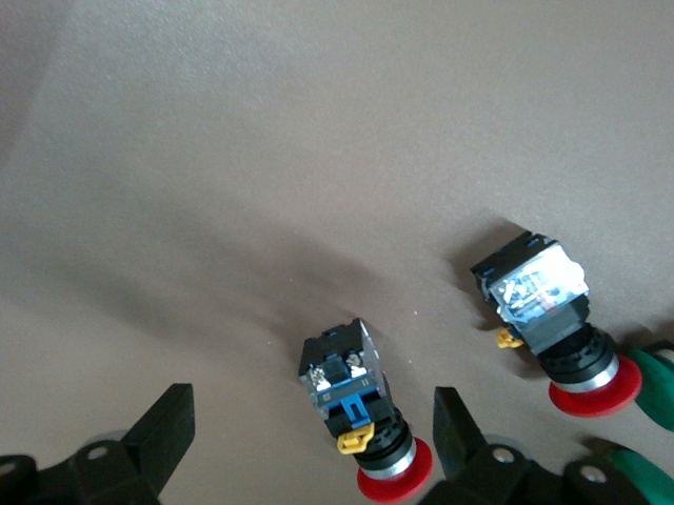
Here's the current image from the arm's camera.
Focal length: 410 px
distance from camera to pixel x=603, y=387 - 17.3 centimetres.
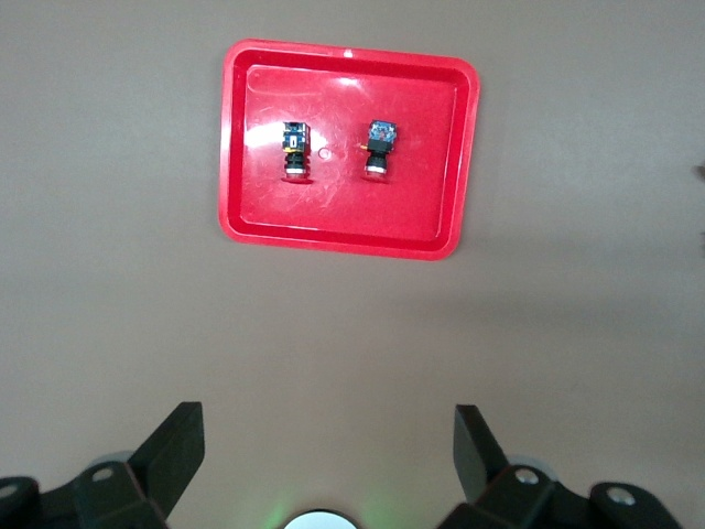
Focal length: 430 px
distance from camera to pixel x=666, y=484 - 69.6 centimetres.
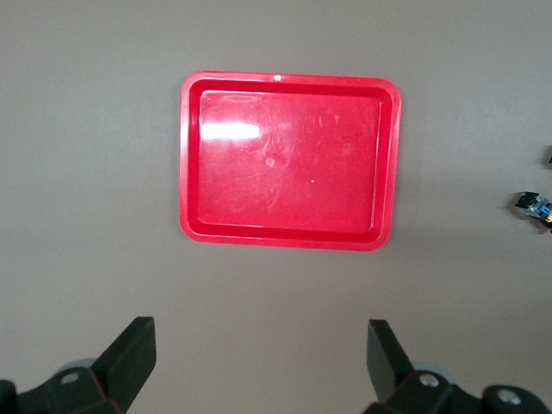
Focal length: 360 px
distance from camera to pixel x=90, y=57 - 57.4 centimetres.
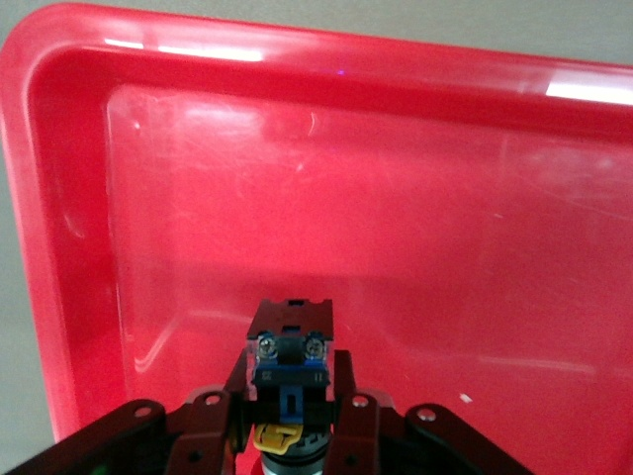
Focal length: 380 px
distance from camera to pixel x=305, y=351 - 13.0 centimetres.
